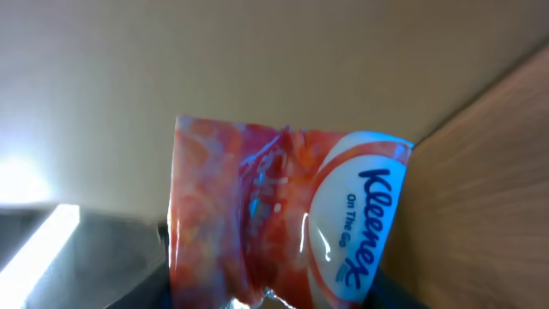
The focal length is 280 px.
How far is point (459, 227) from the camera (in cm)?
41.9
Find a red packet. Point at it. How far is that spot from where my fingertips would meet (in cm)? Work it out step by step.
Where the fingertips would meet: pixel (271, 255), depth ≈ 9.5 cm
Red packet: pixel (285, 196), depth ≈ 7.2 cm
Forward = object depth - fingertip depth = 7.2 - 9.5 = -2.3 cm
Right of the fingertips ≈ 0.4 cm
Down from the fingertips ≈ -2.4 cm
Total distance = √(forward² + right² + down²) = √((-2.3)² + 0.4² + (-2.4)²) = 3.3 cm
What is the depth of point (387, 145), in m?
0.07
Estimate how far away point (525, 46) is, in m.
0.23
